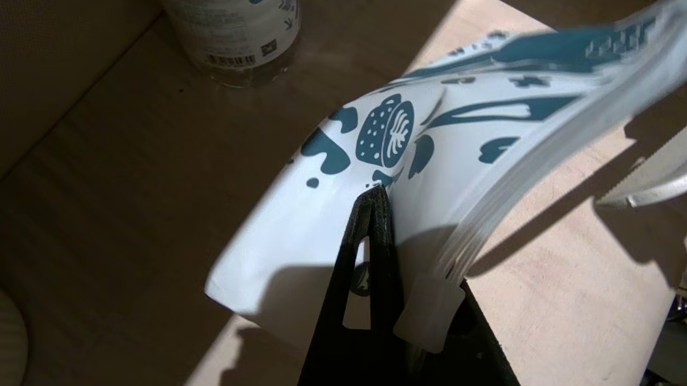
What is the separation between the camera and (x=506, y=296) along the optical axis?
221mm

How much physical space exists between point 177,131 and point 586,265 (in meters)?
0.241

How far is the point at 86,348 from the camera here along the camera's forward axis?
0.209 meters

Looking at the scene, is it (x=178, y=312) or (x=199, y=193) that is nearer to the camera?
(x=178, y=312)

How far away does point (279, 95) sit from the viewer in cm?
25.8

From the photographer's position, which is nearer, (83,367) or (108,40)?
(83,367)

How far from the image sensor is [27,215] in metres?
0.231

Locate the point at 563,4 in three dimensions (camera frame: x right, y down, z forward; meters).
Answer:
(0.148, -0.126, 0.288)

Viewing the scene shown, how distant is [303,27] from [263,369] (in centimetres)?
20.4

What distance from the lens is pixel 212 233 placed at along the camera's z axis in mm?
230

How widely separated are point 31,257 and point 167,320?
0.081 m

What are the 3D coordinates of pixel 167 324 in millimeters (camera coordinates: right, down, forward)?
(-89, 67, 214)

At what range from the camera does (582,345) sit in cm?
21.4

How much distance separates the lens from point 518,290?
223 millimetres

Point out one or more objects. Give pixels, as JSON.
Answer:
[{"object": "stick", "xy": [684, 160]}]

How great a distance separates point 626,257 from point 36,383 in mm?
313

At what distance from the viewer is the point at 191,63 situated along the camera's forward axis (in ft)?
0.864

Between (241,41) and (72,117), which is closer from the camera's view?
(241,41)
